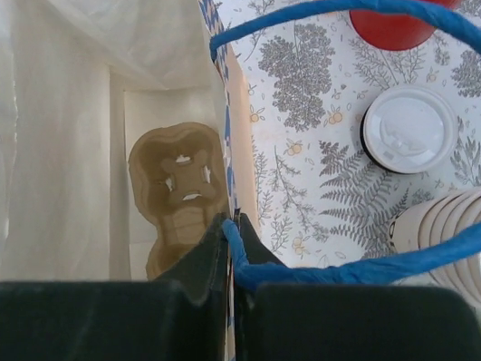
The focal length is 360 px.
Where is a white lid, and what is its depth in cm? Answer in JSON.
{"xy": [410, 126], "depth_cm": 37.2}
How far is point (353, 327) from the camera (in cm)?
3.2
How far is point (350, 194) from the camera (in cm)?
40.0
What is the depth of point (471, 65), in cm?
40.5
